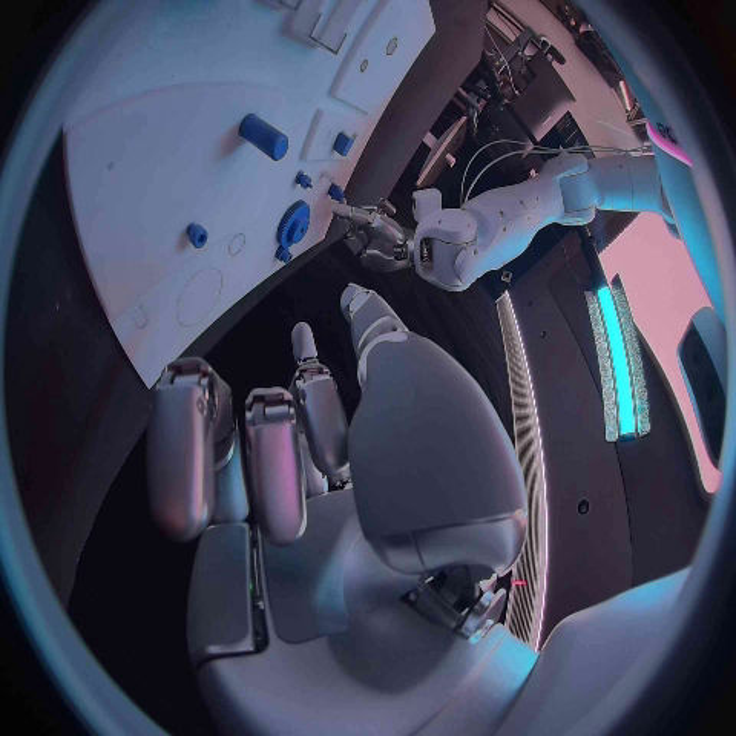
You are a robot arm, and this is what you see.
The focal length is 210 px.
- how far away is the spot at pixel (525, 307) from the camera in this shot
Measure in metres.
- roughly 1.997 metres
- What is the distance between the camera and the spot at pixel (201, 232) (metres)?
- roughly 0.108 metres
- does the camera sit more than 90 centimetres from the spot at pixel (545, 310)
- yep
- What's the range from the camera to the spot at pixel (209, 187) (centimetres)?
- roughly 10.7 centimetres
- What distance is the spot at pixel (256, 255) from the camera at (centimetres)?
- roughly 23.4 centimetres
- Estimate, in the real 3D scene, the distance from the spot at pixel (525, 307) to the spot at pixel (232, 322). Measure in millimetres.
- roughly 2809 millimetres
